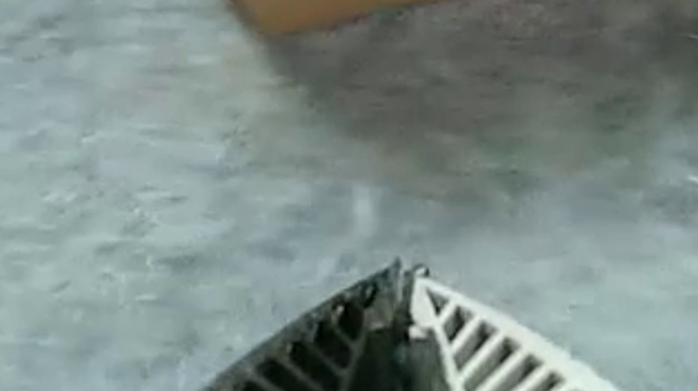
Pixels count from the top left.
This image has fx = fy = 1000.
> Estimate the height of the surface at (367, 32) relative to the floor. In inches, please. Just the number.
0.0
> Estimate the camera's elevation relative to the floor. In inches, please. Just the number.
6.3
